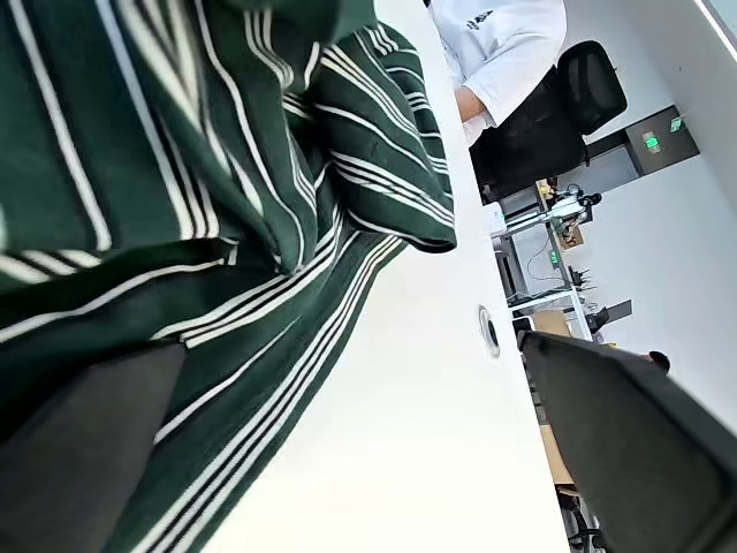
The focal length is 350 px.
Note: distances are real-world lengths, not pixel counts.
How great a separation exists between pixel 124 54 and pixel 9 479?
8.1 cm

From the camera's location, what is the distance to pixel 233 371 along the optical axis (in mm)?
110

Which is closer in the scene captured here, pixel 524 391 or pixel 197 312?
pixel 197 312

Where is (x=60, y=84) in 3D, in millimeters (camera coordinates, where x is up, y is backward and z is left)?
(42, -67, 59)

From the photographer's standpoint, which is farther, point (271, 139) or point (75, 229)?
point (271, 139)

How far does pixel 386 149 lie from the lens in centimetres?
15.6

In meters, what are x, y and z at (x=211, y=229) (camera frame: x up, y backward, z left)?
(0.020, -0.095, 0.042)

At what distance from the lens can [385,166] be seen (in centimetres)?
15.6

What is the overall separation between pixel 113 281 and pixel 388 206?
0.361 ft

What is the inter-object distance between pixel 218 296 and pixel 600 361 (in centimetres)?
10.0

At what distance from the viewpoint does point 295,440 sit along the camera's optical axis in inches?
5.17

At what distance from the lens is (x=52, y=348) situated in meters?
0.077

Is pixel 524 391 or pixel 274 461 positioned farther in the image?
pixel 524 391

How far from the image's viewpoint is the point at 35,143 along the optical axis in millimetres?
65

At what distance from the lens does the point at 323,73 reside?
0.141 meters

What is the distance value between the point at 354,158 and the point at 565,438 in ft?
0.426

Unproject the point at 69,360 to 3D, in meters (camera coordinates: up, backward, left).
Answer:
(-0.013, -0.081, 0.068)

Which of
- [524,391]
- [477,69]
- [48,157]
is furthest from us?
[477,69]

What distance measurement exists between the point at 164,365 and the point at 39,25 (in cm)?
7.0

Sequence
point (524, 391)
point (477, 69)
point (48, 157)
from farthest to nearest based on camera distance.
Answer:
point (477, 69) → point (524, 391) → point (48, 157)

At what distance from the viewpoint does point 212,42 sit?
9.0 cm

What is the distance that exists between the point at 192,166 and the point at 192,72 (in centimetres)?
2.1

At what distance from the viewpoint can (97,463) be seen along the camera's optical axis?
66mm
